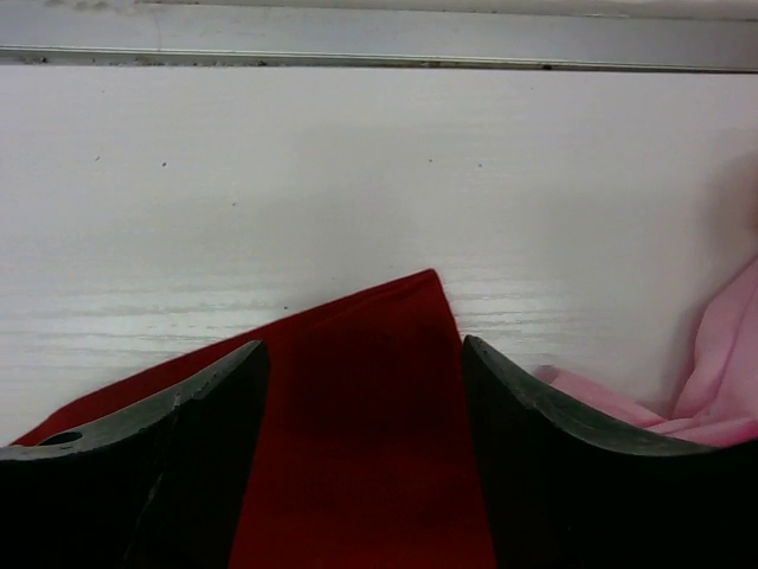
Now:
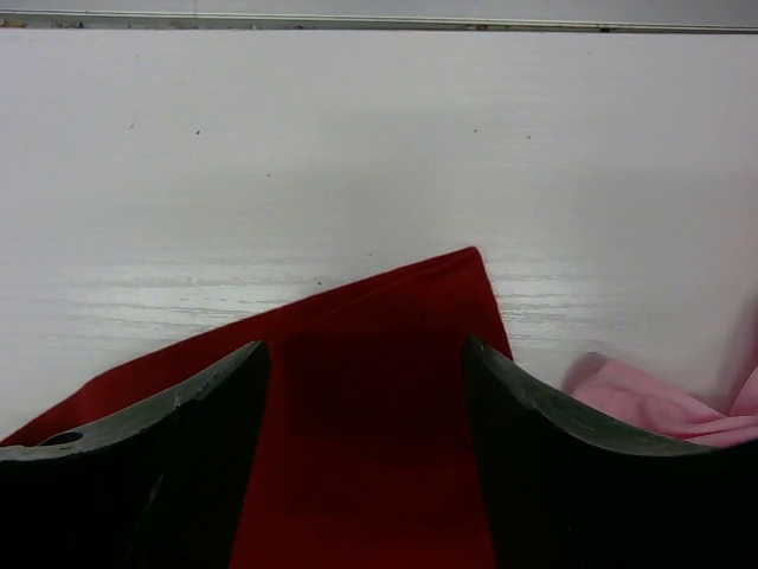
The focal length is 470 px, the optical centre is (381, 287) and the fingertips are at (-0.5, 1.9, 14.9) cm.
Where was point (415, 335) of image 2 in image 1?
[379, 355]
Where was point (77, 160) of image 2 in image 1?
[42, 192]
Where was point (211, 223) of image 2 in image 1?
[178, 251]
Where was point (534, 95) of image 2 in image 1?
[484, 127]
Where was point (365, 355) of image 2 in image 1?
[332, 375]
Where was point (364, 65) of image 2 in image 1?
[324, 100]
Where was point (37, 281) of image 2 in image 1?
[0, 313]
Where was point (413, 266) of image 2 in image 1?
[376, 288]
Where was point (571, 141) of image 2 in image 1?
[520, 169]
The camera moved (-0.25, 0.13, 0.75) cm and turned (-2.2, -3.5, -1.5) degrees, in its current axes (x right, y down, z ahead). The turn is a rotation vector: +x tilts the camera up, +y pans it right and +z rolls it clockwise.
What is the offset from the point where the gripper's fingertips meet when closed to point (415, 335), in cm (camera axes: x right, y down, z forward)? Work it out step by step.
Match in image 1: (379, 355)
Lens distortion: small
Without the rotation = (379, 355) rotated by (2.2, 3.5, 1.5) degrees = (406, 337)
Disparity in x = 406 − 415 = -9 px, too small to triangulate
Depth by eye ≈ 16.0 cm
Right of the camera = (x − centre x) × depth ÷ focal length = (415 − 381) × 16.0 ÷ 470 = 1.2 cm
Down from the camera = (y − centre y) × depth ÷ focal length = (335 − 287) × 16.0 ÷ 470 = 1.6 cm
Offset = (right, down, depth) − fingertips = (1.2, 1.6, 16.0) − (-0.5, 1.9, 14.9) = (1.7, -0.3, 1.1) cm
If I closed now, would that point be between the fingertips? maybe
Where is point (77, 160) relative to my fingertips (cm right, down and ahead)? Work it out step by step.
Match in image 1: (42, 192)
Lens distortion: small
Without the rotation = (42, 192) rotated by (2.2, 3.5, 1.5) degrees = (84, 169)
Disparity in y = 169 − 160 = 9 px, too small to triangulate
Depth by eye ≈ 16.7 cm
Right of the camera ≈ -11.0 cm
Down from the camera ≈ -4.6 cm
Offset = (right, down, depth) − fingertips = (-11.0, -4.6, 16.7) − (-0.5, 1.9, 14.9) = (-10.5, -6.5, 1.8) cm
If I closed now, would that point be between the fingertips? no
